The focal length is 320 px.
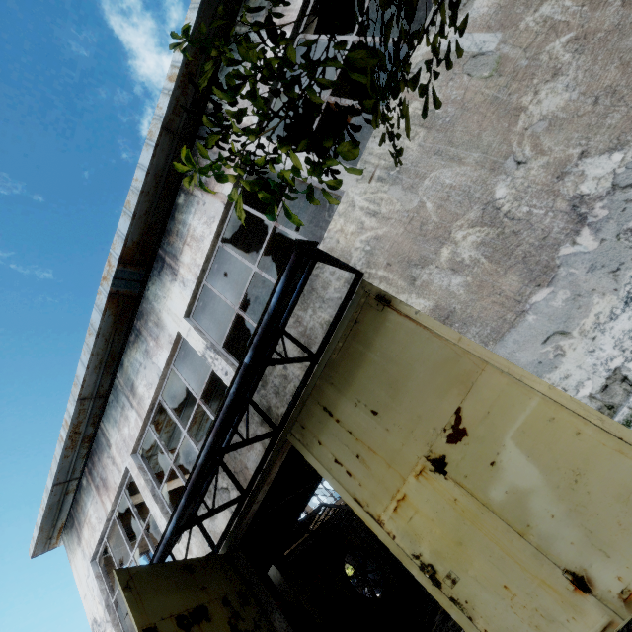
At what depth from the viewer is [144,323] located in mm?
8102

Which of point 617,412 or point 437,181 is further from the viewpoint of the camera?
point 437,181

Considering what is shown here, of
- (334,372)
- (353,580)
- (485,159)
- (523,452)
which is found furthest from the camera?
(353,580)

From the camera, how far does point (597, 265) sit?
122 inches

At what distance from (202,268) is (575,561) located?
7118 millimetres

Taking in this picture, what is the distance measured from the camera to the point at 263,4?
6.16 m

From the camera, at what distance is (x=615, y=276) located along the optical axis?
3.02 meters

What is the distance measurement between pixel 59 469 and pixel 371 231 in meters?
11.0

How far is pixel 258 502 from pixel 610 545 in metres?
4.90

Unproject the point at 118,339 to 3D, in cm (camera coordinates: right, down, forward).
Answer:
(-534, 63, 852)

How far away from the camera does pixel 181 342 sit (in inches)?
291

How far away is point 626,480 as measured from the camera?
9.46 feet

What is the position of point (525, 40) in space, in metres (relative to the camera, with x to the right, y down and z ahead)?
(2.36, -3.10, 3.56)

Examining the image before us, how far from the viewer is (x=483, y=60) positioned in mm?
3805

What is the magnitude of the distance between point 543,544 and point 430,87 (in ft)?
18.0

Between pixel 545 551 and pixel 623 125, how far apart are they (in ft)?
14.0

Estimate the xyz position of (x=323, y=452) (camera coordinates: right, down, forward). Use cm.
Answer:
(11, 206, 476)

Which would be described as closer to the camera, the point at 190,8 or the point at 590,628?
the point at 590,628

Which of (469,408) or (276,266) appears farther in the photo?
(276,266)

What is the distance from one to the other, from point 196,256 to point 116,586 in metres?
10.6

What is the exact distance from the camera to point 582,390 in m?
3.12

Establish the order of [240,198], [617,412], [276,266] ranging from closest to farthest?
1. [240,198]
2. [617,412]
3. [276,266]

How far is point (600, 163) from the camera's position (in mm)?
3131
